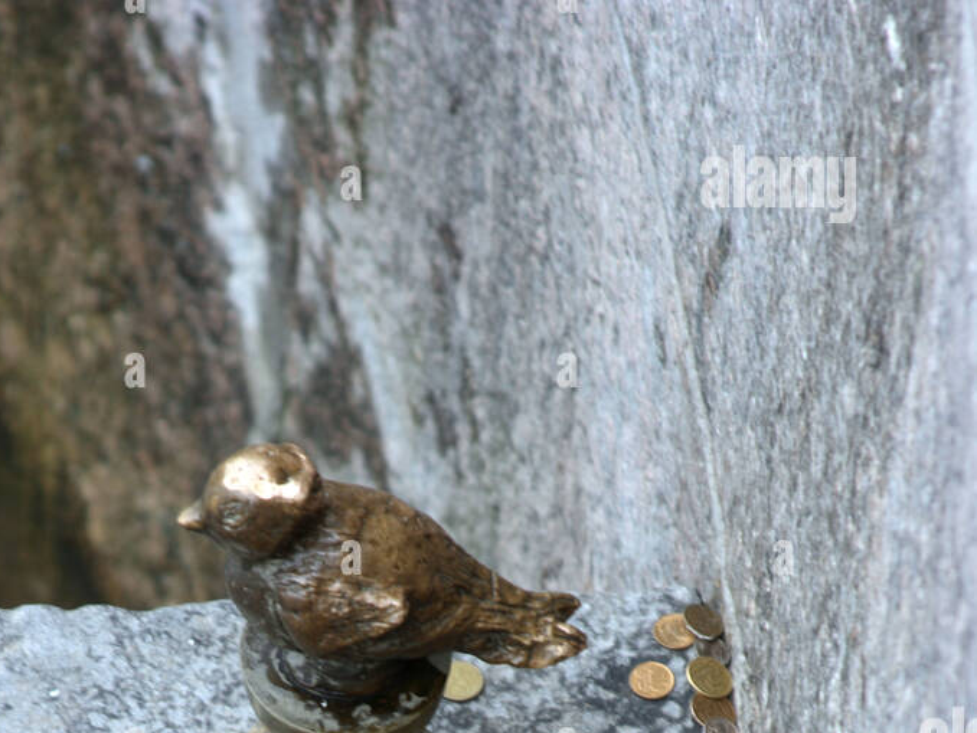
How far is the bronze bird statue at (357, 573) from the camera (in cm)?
345.8
